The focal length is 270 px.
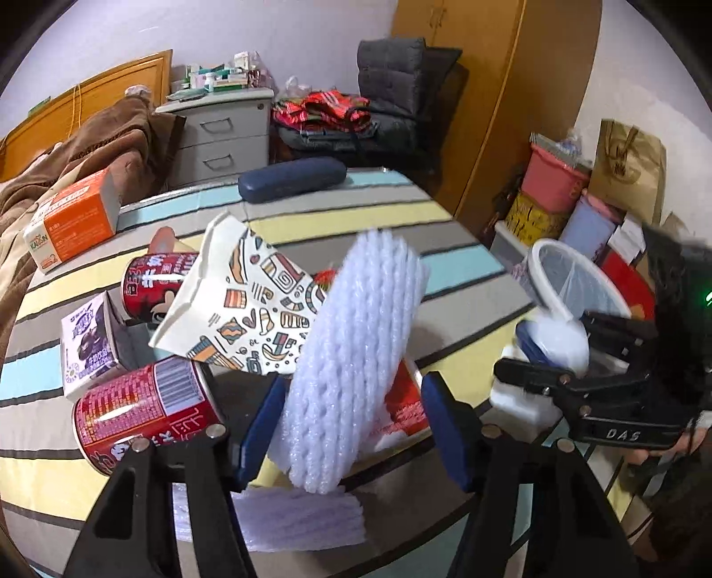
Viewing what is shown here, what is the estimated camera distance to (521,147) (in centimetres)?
72.9

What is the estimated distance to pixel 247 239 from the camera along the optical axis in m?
0.14

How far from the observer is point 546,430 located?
156mm

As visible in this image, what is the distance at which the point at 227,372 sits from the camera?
157 millimetres

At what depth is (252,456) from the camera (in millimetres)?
70

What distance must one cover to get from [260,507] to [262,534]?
0.044 ft

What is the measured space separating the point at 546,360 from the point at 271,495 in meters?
0.17

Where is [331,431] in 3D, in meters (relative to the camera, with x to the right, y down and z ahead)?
(-0.007, 0.045, 0.093)

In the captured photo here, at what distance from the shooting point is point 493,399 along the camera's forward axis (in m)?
0.17

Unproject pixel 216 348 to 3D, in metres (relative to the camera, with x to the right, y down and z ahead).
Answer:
(-0.063, 0.020, 0.116)

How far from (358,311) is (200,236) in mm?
215

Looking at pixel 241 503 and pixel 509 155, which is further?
pixel 509 155

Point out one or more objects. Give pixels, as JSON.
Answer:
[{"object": "white foam net sleeve", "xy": [356, 365]}]

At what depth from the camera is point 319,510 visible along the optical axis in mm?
94

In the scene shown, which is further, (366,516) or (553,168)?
(553,168)

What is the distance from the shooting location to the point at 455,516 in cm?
11.6

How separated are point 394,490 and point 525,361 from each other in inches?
4.20

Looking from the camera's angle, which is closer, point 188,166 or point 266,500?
point 266,500
